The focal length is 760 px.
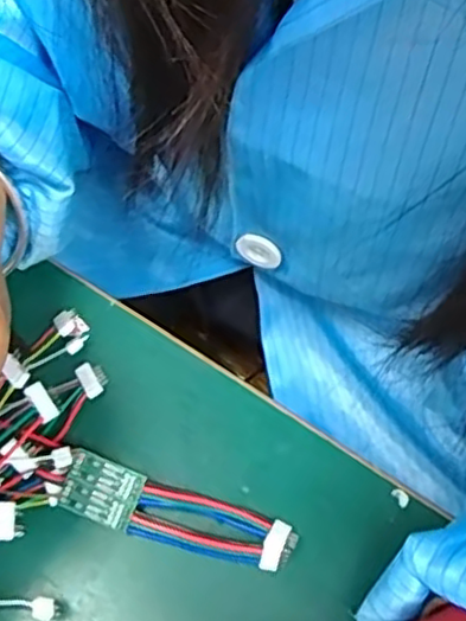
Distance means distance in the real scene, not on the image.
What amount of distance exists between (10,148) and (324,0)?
119 millimetres

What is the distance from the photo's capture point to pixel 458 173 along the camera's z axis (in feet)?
0.707

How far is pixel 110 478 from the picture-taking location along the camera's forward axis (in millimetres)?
266

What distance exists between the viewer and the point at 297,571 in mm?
266

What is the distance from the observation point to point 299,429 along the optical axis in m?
0.287

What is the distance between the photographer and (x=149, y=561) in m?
0.269

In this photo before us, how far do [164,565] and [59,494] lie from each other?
0.141 ft

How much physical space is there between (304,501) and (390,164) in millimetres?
124

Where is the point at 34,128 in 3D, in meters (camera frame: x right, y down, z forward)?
(-0.067, -0.062, 0.248)

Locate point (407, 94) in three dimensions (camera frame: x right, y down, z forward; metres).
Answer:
(0.048, -0.059, 0.202)

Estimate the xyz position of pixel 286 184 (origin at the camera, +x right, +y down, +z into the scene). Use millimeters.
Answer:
(18, -42, 248)

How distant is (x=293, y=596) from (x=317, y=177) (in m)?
0.138

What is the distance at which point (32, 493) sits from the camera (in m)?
0.269

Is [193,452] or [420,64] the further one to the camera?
[193,452]

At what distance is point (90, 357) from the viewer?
29.1 cm

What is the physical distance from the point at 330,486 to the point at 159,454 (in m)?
0.062

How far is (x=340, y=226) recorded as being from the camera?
0.843ft

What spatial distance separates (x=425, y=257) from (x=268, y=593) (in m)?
0.123

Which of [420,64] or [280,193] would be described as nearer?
[420,64]

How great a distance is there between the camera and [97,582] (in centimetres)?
26.5
